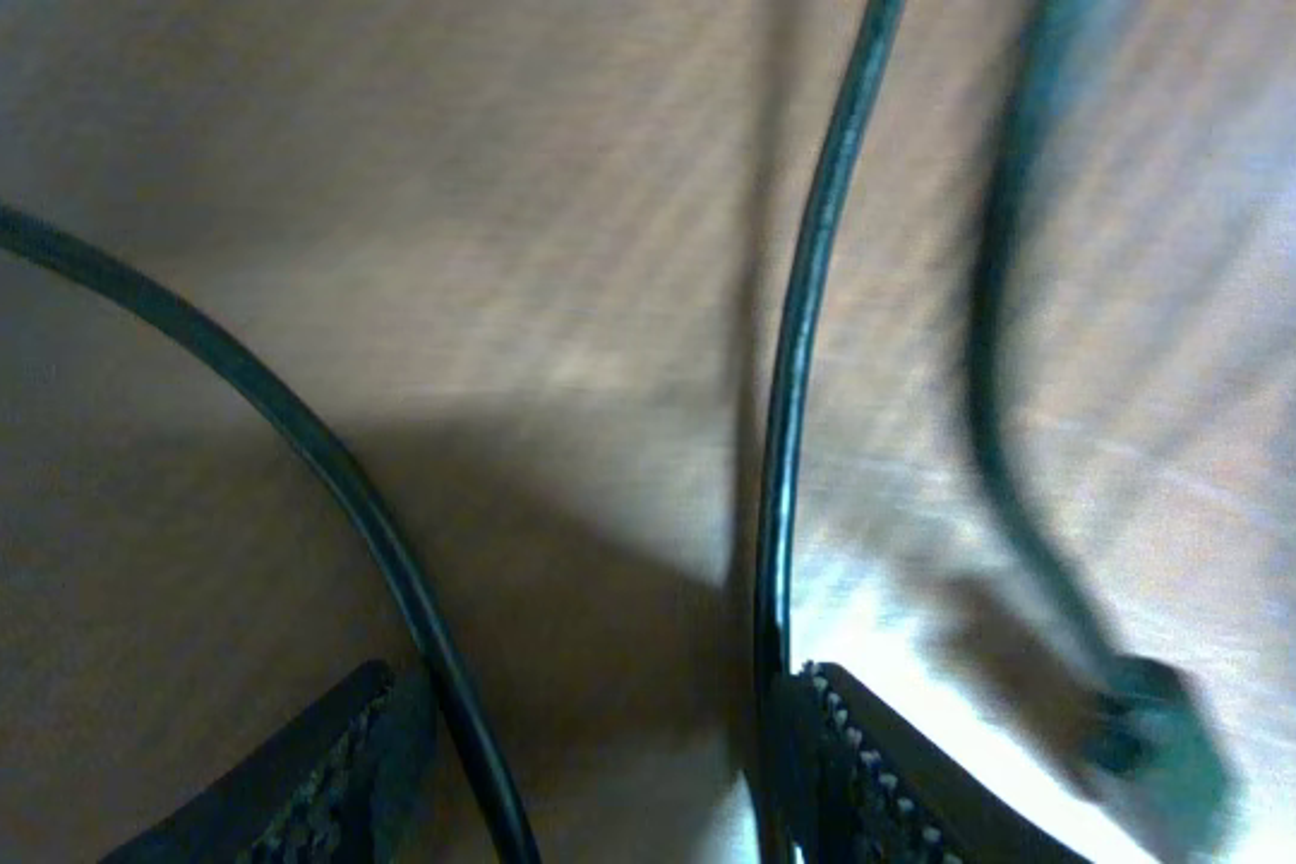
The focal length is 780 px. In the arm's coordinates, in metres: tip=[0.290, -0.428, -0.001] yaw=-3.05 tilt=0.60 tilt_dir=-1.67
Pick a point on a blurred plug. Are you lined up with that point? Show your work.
Blurred plug: at (1150, 735)
Going straight down, the gripper lands at: (591, 701)
Gap right in the picture ≈ 0.077 m
Gap up in the picture ≈ -0.005 m
Picture right, in the arm's axes = (cos(yaw), sin(yaw)) = (cos(-3.05), sin(-3.05)) = (-0.996, -0.091)
Picture up, in the arm's axes = (-sin(yaw), cos(yaw)) = (0.091, -0.996)
Move = gap right · picture right + gap up · picture up = 0.077 · (-0.996, -0.091) + (-0.005) · (0.091, -0.996) = (-0.077, -0.002) m
Goal = tip + move = (0.290, -0.428) + (-0.077, -0.002) = (0.213, -0.430) m
Distance to move = √((-0.077)² + (-0.002)²) = 0.077 m
Lined up (within 0.02 m)? 0.077 ≥ 0.02, so no
